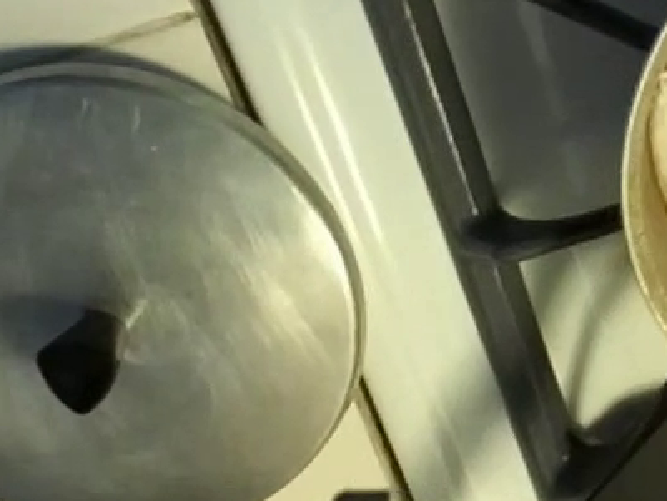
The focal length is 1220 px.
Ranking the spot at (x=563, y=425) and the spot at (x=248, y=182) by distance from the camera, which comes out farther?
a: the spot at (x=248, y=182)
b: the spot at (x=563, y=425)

b

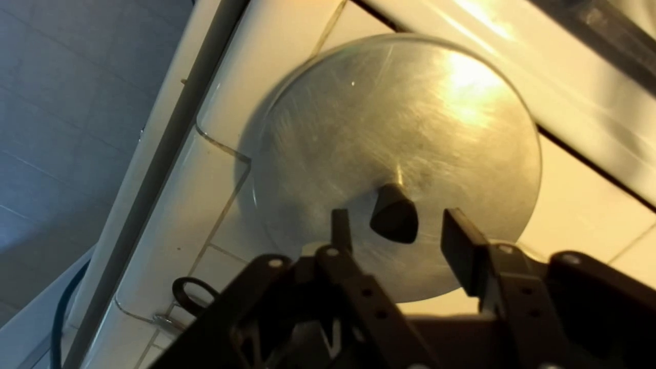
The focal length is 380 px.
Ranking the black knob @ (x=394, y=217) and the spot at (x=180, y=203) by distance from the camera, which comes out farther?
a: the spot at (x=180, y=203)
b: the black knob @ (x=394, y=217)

a

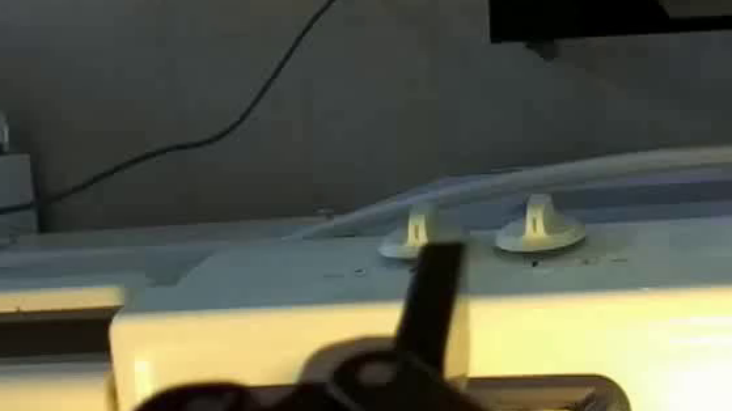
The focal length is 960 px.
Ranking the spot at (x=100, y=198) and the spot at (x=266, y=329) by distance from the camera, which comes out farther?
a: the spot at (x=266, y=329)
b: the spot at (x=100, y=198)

b

